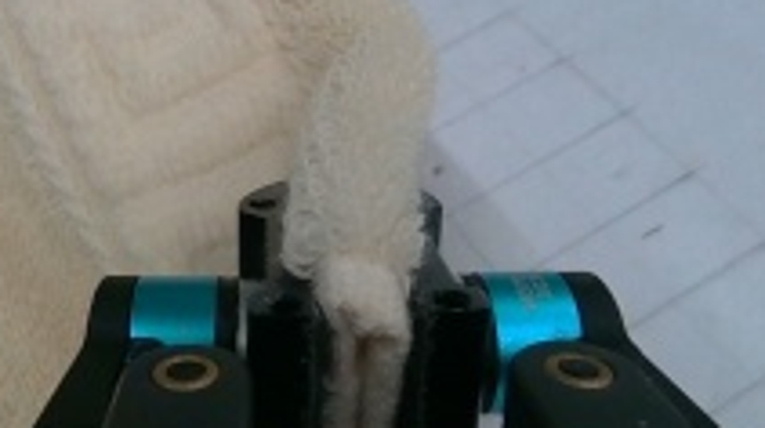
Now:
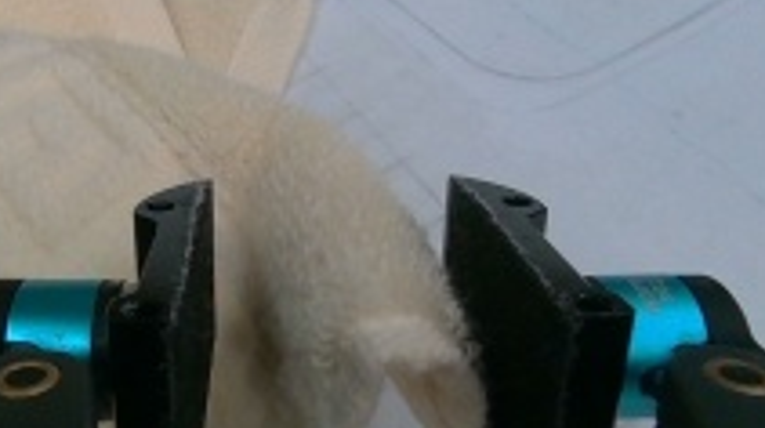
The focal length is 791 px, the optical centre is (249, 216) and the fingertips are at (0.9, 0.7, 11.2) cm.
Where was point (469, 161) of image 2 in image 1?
[580, 10]
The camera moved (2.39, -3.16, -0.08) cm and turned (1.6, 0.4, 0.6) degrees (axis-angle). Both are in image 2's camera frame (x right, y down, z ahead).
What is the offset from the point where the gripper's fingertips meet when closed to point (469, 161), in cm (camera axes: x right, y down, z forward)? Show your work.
Same point in image 1: (580, 10)
Lens distortion: small
Corrected for the turn = (580, 10) rotated by (-1.6, -0.4, -0.6) degrees = (569, 31)
Parallax in y = 31 − 161 = -130 px
Pixels from centre = 31 − 216 = -185 px
Depth = (focal length × move down − pixels from centre × move ahead) ÷ parallax = (791 × (-3.16) − (-185) × (-0.08)) ÷ (-130) = (-2499.56 − 14.8) ÷ (-130) = -2514.36 ÷ (-130) = 19.3 cm
Right of the camera = (x − centre x) × depth ÷ focal length = (469 − 249) × 19.3 ÷ 791 = 5.4 cm
Down from the camera = (y − centre y) × depth ÷ focal length = (161 − 216) × 19.3 ÷ 791 = -1.3 cm
From the fingertips = (right, down, depth) − fingertips = (5.4, -1.3, 19.3) − (0.9, 0.7, 11.2) = (4.5, -2.0, 8.1) cm
Between the fingers? no
